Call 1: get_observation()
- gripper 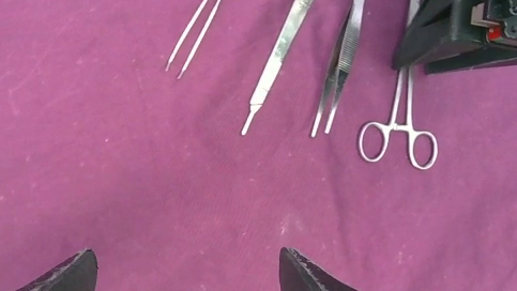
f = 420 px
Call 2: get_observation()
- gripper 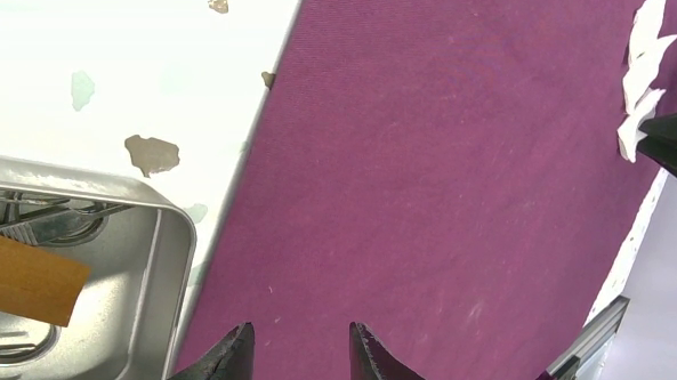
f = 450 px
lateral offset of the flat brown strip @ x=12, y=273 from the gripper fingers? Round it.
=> left by 9 centimeters
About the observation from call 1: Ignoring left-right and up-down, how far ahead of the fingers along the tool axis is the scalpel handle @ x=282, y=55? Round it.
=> 17 centimeters
